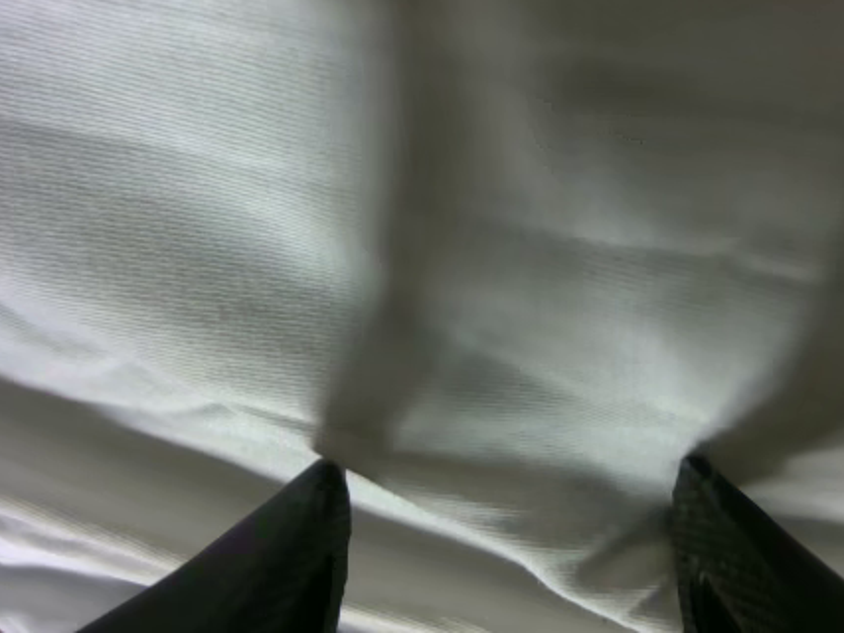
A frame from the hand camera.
Are my finger tips less than 10 cm off from the white cloth at pixel (491, 206)?
A. No
B. Yes
Answer: B. Yes
